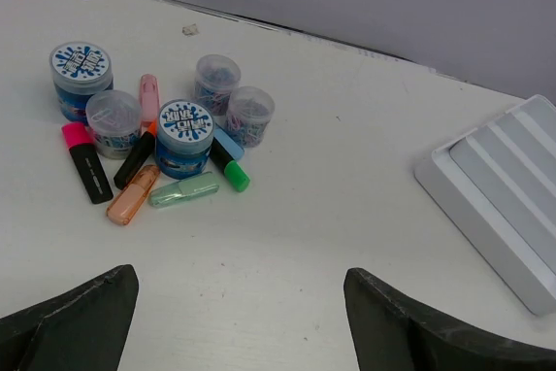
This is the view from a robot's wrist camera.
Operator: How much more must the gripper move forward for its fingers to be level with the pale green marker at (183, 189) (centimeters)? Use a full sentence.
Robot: Moving straight along its axis, the tool tip reaches the level of the pale green marker at (183, 189) after 23.6 cm.
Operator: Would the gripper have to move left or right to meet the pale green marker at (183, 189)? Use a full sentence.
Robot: From the hand's current position, the pale green marker at (183, 189) is to the left.
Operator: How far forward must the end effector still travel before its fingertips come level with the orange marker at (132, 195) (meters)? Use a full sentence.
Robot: The axial distance from the jaws to the orange marker at (132, 195) is 0.216 m.
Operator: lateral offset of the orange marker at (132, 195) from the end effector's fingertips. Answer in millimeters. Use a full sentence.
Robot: Measured sideways from the fingers, the position of the orange marker at (132, 195) is 130 mm left.
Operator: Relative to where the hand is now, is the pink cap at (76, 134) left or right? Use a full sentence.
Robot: To line up with the pink cap at (76, 134), the gripper must shift left.
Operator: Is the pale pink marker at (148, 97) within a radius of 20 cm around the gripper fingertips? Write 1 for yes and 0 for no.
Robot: 0
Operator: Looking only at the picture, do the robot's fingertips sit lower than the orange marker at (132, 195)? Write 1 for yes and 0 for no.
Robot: 1.
